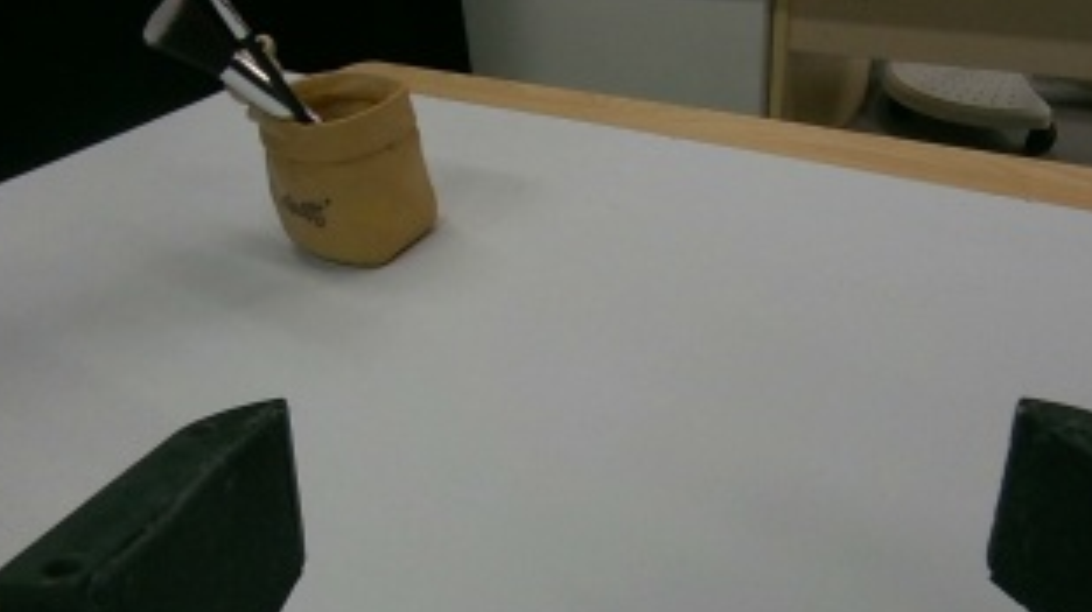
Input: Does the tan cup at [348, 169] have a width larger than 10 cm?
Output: no
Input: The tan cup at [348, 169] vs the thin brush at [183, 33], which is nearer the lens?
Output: The thin brush, I think.
